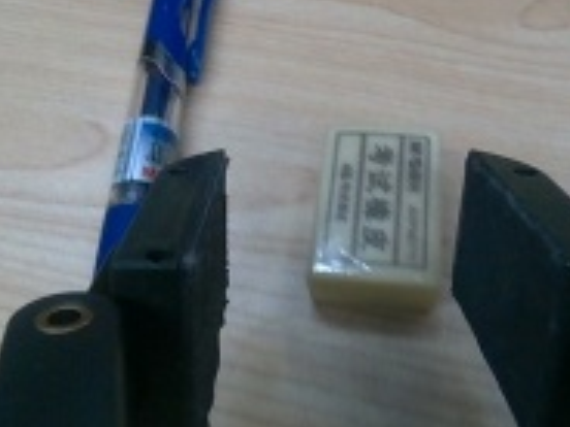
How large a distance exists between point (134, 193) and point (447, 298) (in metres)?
0.06

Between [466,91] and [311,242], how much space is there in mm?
54

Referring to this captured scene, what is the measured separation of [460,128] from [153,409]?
91 millimetres

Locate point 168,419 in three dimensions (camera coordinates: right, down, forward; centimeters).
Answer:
(-1.4, 2.4, 8.0)

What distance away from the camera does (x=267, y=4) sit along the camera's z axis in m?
0.17

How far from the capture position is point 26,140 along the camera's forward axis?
0.15 metres

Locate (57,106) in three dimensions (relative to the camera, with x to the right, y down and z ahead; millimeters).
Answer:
(-53, -25, 156)

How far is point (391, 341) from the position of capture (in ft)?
0.40

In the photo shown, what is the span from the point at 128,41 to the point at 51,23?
23mm

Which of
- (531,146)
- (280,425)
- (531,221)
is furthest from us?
(531,146)

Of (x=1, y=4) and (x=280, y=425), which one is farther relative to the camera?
(x=1, y=4)

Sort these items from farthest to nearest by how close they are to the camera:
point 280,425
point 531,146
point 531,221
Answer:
point 531,146 > point 280,425 > point 531,221

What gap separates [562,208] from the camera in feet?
0.27

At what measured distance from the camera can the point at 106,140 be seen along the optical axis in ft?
0.49

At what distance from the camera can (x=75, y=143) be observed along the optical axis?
150 mm

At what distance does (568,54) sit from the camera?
0.15 m

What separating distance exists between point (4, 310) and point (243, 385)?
0.164 ft

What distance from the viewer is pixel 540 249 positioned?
0.251 ft

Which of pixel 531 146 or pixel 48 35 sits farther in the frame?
pixel 48 35

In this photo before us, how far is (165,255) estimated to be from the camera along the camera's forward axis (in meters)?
0.08

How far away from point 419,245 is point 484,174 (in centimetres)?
2.2

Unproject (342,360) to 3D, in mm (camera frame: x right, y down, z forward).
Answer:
(10, 26, 121)

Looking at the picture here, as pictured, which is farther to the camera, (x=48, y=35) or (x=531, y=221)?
(x=48, y=35)
